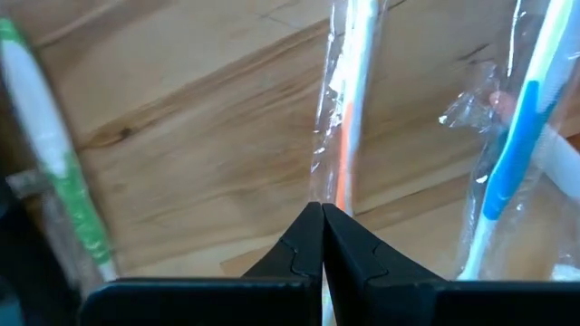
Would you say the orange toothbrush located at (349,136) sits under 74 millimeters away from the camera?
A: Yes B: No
B
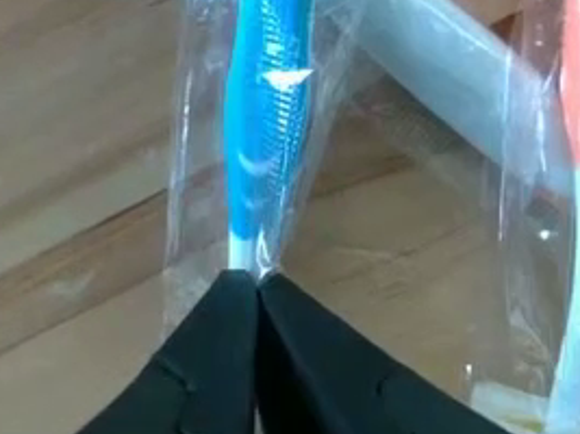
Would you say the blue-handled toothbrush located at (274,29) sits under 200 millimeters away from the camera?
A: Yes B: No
A
